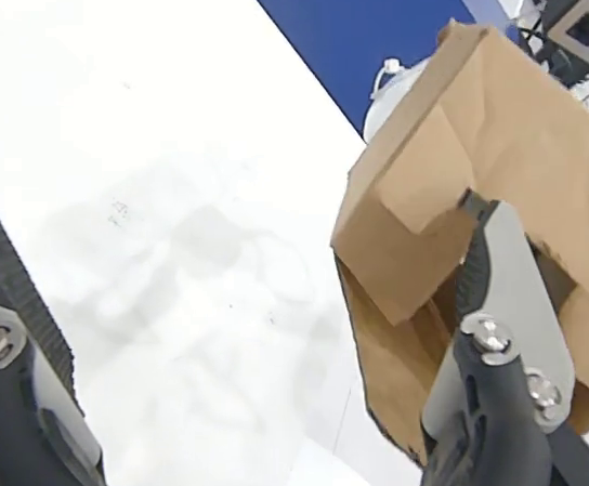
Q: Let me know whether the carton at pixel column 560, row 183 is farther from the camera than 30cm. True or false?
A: False.
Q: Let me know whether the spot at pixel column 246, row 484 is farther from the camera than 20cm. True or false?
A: True.
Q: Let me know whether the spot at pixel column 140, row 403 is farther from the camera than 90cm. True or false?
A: False.
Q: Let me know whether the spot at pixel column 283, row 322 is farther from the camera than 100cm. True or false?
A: False.
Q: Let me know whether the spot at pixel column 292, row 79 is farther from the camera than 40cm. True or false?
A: True.
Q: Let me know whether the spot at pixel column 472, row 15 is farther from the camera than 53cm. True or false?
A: True.
